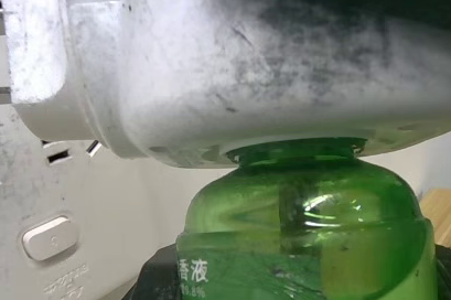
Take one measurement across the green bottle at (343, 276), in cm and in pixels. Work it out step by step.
Actual size ≈ 4.0 cm
Opposite edges: (182, 291), (434, 269)
Size in pixels = √((434 - 182)² + (291 - 269)²) = 253 px
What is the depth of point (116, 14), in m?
0.056
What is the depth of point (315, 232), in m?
0.060
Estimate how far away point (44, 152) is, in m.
0.155
